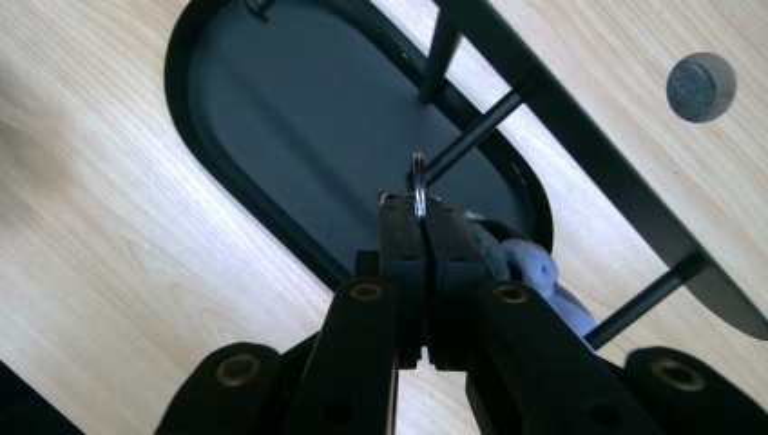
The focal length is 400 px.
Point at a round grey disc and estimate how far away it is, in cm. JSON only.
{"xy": [700, 86], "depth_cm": 28.5}
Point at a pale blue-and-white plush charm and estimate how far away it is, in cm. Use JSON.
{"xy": [529, 263], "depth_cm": 13.9}
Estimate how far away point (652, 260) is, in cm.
29.5
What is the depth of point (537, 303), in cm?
7.1
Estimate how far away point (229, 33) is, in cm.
28.0
